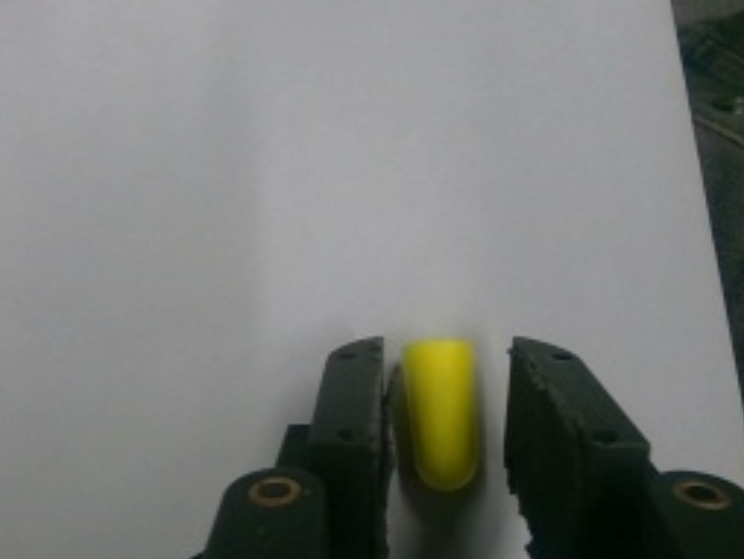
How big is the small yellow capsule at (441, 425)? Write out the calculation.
Actual size ≈ 2.5 cm
Edge pixels: (436, 340), (445, 489)
Size in pixels = √((445 - 436)² + (489 - 340)²) = 149 px
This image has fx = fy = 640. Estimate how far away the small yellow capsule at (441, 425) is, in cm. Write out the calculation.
Depth = focal length · actual size / size in pixels = 640 · 2.5 / 149 = 10.7 cm
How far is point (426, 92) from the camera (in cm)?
13.1
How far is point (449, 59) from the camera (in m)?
0.133
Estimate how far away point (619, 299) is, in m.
0.125
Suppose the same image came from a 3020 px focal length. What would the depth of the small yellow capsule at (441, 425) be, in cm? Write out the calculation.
Depth = focal length · actual size / size in pixels = 3020 · 2.5 / 149 = 50.7 cm
